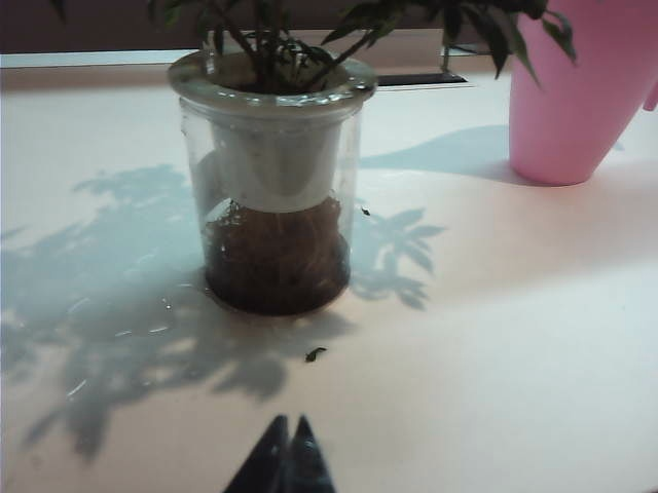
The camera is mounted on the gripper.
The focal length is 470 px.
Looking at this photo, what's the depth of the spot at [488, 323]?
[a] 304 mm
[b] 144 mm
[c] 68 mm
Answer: [a] 304 mm
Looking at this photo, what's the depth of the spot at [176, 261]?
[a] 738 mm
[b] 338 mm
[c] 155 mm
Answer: [b] 338 mm
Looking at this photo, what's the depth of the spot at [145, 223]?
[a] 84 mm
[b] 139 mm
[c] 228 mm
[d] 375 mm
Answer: [d] 375 mm
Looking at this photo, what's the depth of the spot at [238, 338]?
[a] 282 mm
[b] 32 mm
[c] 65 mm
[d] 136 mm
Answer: [a] 282 mm
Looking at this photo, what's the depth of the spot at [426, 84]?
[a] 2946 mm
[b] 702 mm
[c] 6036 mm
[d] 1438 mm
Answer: [b] 702 mm
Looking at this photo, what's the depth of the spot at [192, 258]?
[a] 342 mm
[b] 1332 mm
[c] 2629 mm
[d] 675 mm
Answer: [a] 342 mm
